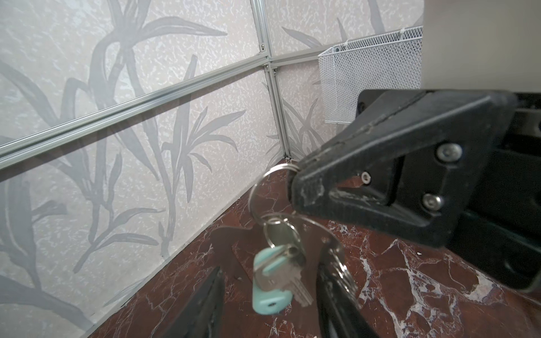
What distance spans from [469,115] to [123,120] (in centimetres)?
56.8

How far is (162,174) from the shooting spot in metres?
0.534

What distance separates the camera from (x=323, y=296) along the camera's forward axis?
0.256 ft

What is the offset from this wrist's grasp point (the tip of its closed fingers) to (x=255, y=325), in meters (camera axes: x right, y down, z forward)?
(-0.028, 0.240, 0.281)

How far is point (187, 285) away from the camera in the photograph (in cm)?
47.6

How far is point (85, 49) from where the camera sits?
0.380 meters

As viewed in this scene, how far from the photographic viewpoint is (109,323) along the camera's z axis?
1.474 feet

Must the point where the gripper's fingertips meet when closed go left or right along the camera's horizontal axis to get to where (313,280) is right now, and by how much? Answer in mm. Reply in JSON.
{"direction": "right", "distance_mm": 24}

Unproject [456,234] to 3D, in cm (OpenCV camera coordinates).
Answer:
(8.7, 2.9, 8.8)

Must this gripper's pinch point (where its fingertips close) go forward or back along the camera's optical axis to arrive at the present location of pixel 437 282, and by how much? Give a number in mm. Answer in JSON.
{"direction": "forward", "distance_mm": 268}

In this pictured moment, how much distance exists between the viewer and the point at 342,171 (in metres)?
0.073

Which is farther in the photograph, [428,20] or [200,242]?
[200,242]

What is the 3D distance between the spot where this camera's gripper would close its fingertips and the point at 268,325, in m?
0.363

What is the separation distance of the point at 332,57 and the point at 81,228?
721 millimetres

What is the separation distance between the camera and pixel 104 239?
460 mm

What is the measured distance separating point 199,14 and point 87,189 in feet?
1.641

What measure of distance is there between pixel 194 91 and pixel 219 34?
0.655 feet

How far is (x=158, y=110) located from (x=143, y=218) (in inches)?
10.84

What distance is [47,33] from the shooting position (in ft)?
1.124

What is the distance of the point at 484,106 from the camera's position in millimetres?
67

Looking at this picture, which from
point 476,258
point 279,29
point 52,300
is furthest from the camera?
point 279,29

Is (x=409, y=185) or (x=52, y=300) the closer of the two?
(x=409, y=185)

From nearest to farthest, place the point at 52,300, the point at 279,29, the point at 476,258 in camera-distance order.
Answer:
1. the point at 476,258
2. the point at 52,300
3. the point at 279,29

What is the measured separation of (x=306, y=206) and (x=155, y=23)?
0.587 m

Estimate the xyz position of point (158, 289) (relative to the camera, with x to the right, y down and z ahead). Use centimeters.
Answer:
(-28.7, 29.1, 48.7)

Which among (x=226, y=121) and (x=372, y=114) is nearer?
(x=372, y=114)

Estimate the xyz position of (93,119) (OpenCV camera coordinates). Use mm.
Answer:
(-352, -92, 379)
